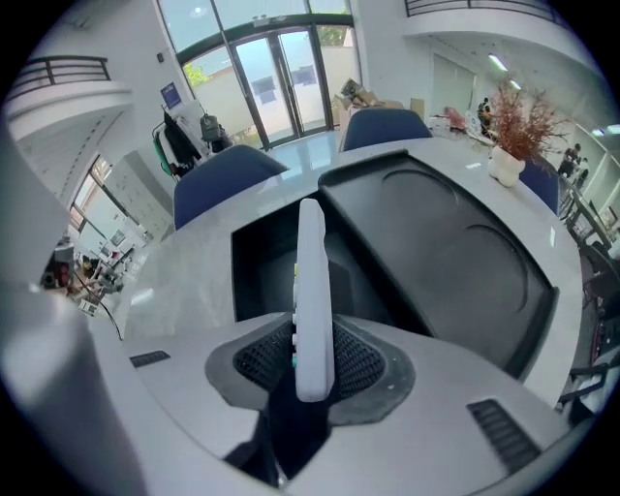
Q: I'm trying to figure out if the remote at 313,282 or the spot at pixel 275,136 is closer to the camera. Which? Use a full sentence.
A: Comparing the remote at 313,282 with the spot at pixel 275,136, the nearer to the camera is the remote at 313,282.
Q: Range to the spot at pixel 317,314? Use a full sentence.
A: From the lens, the spot at pixel 317,314 is about 8.7 cm away.
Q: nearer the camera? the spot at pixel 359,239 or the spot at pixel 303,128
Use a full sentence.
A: Of the spot at pixel 359,239 and the spot at pixel 303,128, the shallower in depth is the spot at pixel 359,239.
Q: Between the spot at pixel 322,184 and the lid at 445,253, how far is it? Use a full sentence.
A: The actual distance between the lid at 445,253 and the spot at pixel 322,184 is close to 14.4 cm.
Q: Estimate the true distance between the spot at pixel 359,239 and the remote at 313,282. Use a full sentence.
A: The segment joining the spot at pixel 359,239 and the remote at 313,282 has a length of 5.7 cm.
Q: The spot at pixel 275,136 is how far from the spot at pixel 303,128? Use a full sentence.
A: Measured in 3D, the distance from the spot at pixel 303,128 to the spot at pixel 275,136 is 65.5 cm.
